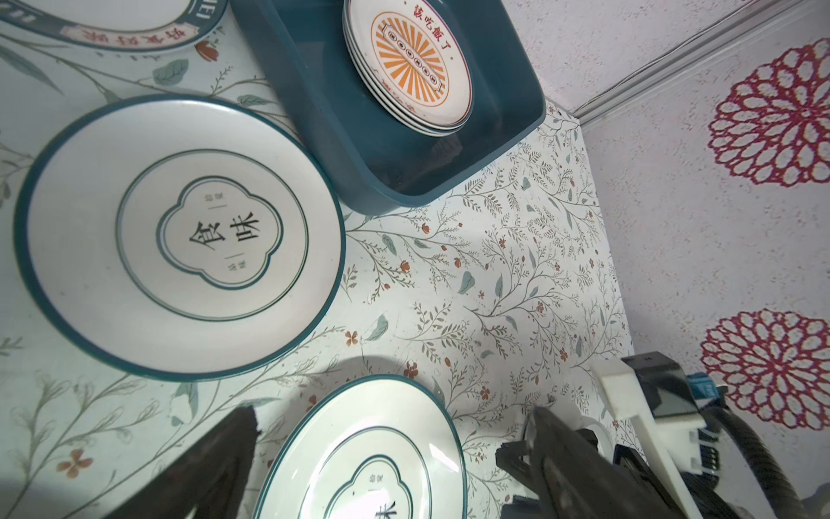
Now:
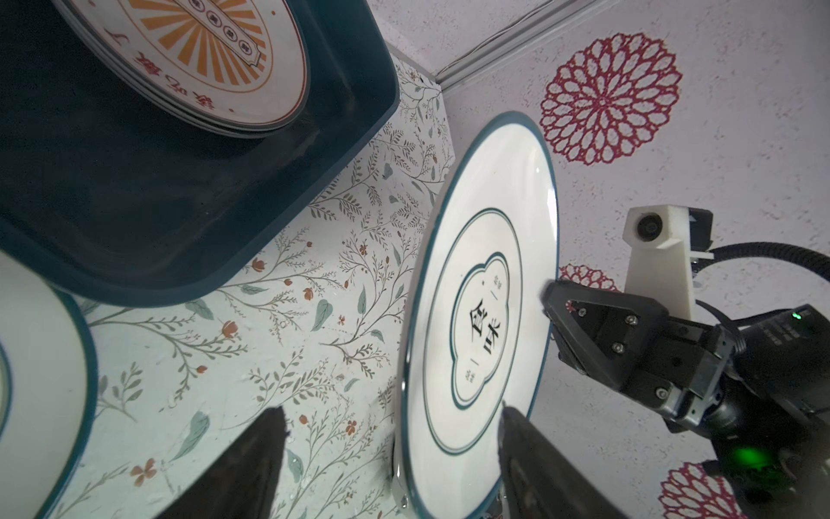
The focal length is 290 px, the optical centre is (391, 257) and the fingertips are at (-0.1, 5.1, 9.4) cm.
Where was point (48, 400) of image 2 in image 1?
[320, 264]
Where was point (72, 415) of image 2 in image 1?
[330, 277]
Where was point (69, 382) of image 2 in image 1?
[331, 255]
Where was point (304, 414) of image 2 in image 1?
[448, 358]
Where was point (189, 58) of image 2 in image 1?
[403, 84]
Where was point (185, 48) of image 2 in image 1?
[402, 78]
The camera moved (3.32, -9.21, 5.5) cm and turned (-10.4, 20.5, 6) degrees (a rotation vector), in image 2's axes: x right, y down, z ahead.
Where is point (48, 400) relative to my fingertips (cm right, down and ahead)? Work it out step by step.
In image 1: (320, 264)
Lens distortion: small
Without the rotation = (320, 264) rotated by (10.4, -20.5, -6) degrees = (190, 222)
Shift in y = 222 − 400 = -178 px
Pixels from centre = 222 − 257 = -35 px
Depth = (focal length × move down − pixels from centre × move ahead) ÷ shift = (290 × (-9.21) − (-35) × 5.5) ÷ (-178) = (-2670.9 − (-192.5)) ÷ (-178) = -2478.4 ÷ (-178) = 13.9 cm
Right of the camera ≈ -16.5 cm
Down from the camera ≈ 6.5 cm
Offset = (right, down, depth) − fingertips = (-16.5, 6.5, 13.9) − (-0.1, 5.1, 9.4) = (-16.4, 1.4, 4.5) cm
Between the fingers? no
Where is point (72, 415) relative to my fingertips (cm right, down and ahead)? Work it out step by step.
In image 1: (330, 277)
Lens distortion: small
Without the rotation = (330, 277) rotated by (10.4, -20.5, -6) degrees = (207, 236)
Shift in y = 236 − 415 = -179 px
Pixels from centre = 236 − 257 = -21 px
Depth = (focal length × move down − pixels from centre × move ahead) ÷ shift = (290 × (-9.21) − (-21) × 5.5) ÷ (-179) = (-2670.9 − (-115.5)) ÷ (-179) = -2555.4 ÷ (-179) = 14.3 cm
Right of the camera ≈ -15.7 cm
Down from the camera ≈ 7.4 cm
Offset = (right, down, depth) − fingertips = (-15.7, 7.4, 14.3) − (-0.1, 5.1, 9.4) = (-15.6, 2.3, 4.9) cm
Between the fingers? no
